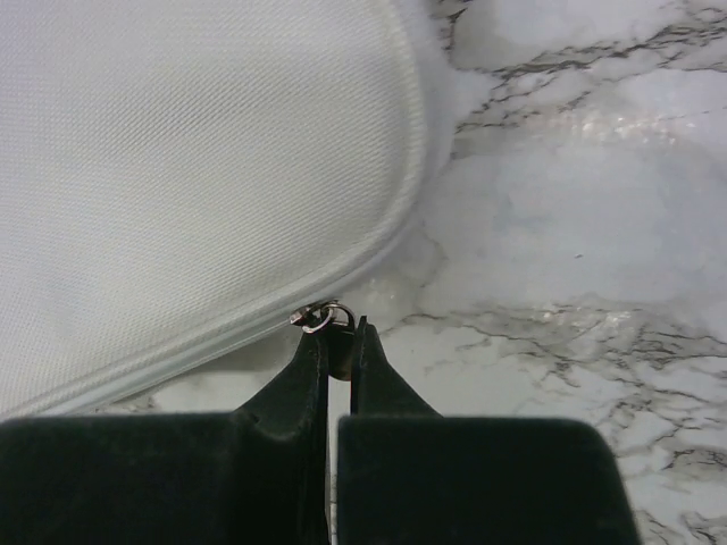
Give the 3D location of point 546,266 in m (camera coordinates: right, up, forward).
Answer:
(0.075, 0.004, 0.184)

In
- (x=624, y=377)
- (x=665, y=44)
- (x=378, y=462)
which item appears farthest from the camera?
(x=624, y=377)

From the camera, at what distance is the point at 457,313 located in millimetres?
199

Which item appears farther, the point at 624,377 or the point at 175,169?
the point at 624,377

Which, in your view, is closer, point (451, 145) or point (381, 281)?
point (451, 145)

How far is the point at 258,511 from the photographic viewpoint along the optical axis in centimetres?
4.4

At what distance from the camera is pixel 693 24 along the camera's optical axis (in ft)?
0.50

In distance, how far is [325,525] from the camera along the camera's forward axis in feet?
0.23

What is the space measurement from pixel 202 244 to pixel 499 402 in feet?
0.51

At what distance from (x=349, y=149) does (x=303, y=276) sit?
32 millimetres

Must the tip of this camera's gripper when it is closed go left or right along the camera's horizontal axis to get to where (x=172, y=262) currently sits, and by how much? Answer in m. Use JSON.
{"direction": "left", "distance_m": 0.044}

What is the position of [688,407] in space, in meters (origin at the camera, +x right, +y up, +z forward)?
(0.136, -0.056, 0.186)

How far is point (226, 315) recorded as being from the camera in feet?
0.38

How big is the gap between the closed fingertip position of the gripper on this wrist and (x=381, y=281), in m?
0.06

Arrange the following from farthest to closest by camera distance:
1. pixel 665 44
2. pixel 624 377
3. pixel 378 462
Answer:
pixel 624 377 > pixel 665 44 > pixel 378 462

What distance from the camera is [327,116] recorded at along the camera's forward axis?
9.9 cm

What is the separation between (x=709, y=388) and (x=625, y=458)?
4.6 cm

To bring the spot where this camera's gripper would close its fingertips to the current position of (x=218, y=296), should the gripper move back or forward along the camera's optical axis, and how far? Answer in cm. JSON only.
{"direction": "back", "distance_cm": 3.6}

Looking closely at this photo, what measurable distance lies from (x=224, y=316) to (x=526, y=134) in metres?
0.13

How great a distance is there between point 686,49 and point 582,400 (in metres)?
0.14

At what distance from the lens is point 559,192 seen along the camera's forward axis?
6.92 inches

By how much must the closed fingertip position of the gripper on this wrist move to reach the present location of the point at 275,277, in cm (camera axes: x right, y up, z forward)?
(-1.6, 1.9, -3.9)

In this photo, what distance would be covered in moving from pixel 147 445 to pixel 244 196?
0.08 metres

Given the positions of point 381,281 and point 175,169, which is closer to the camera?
point 175,169

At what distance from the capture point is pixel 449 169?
0.602 feet

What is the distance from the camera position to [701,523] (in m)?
0.20

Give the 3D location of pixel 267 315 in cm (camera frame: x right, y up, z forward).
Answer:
(-2.5, -1.0, 11.4)
